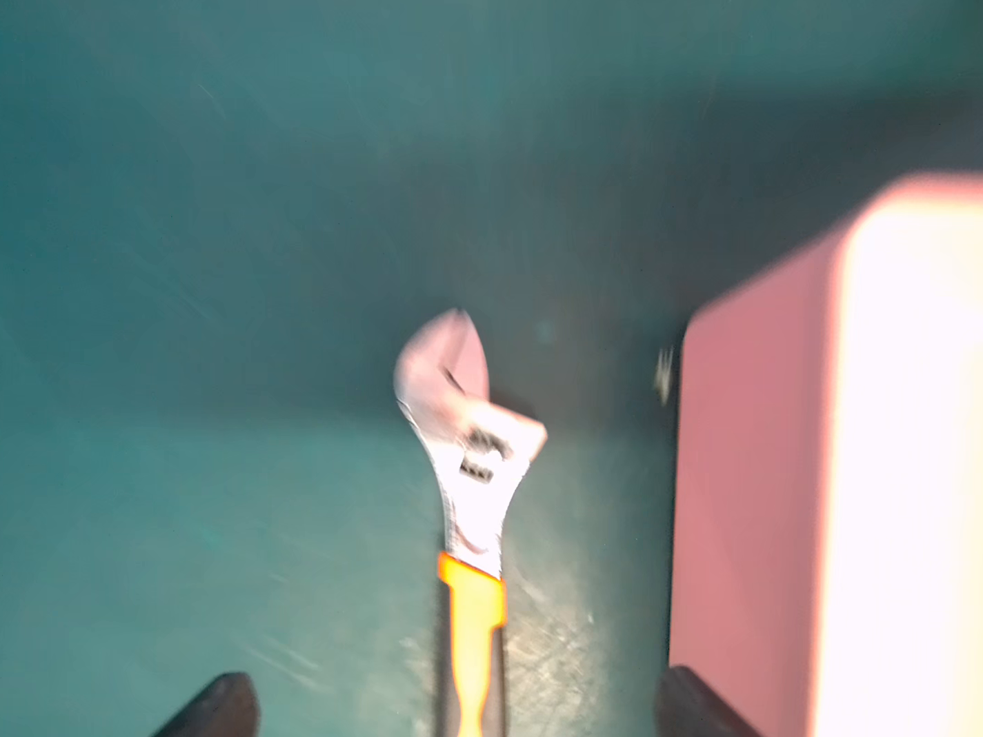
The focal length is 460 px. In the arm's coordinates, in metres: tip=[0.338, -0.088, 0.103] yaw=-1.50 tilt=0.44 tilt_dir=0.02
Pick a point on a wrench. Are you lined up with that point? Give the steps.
Wrench: at (482, 443)
Spot straight below the gripper: (456, 524)
Error right in the picture ≈ 0.010 m
Error up in the picture ≈ 0.030 m
Picture right, in the arm's axes = (cos(yaw), sin(yaw)) = (cos(-1.50), sin(-1.50)) = (0.071, -0.997)
Picture up, in the arm's axes = (-sin(yaw), cos(yaw)) = (0.997, 0.071)
Move = error right · picture right + error up · picture up = 0.010 · (0.071, -0.997) + 0.030 · (0.997, 0.071) = (0.031, -0.008) m
Target = tip + move = (0.338, -0.088) + (0.031, -0.008) = (0.369, -0.096) m
Distance to move = √(0.031² + (-0.008)²) = 0.032 m
Lined up (within 0.02 m)? 0.032 ≥ 0.02, so no
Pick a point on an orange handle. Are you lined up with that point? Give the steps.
Orange handle: at (473, 722)
Spot straight below the gripper: (456, 524)
Error right in the picture ≈ 0.006 m
Error up in the picture ≈ -0.075 m
Picture right, in the arm's axes = (cos(yaw), sin(yaw)) = (cos(-1.50), sin(-1.50)) = (0.071, -0.997)
Picture up, in the arm's axes = (-sin(yaw), cos(yaw)) = (0.997, 0.071)
Move = error right · picture right + error up · picture up = 0.006 · (0.071, -0.997) + (-0.075) · (0.997, 0.071) = (-0.074, -0.011) m
Target = tip + move = (0.338, -0.088) + (-0.074, -0.011) = (0.264, -0.099) m
Distance to move = √((-0.074)² + (-0.011)²) = 0.075 m
Lined up (within 0.02 m)? 0.075 ≥ 0.02, so no
